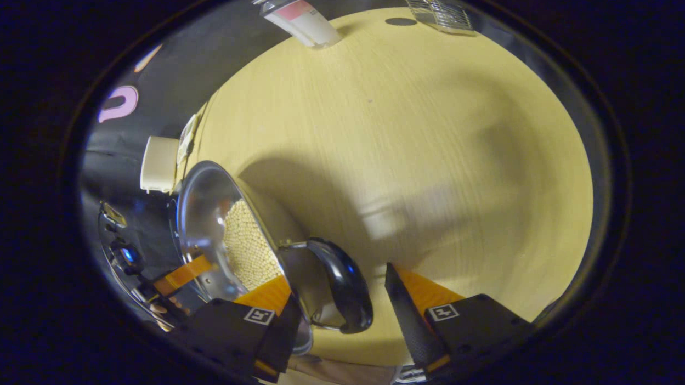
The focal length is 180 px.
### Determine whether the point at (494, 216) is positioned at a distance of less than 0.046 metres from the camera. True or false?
False

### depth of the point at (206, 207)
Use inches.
The point at (206, 207) sits about 8.3 inches away.

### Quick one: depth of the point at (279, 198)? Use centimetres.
It's 19.8 centimetres away.

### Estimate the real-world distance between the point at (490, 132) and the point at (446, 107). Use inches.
Somewhere around 1.9 inches.

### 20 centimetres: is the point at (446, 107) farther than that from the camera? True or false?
False

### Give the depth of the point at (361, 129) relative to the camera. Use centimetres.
Its depth is about 15.9 centimetres.

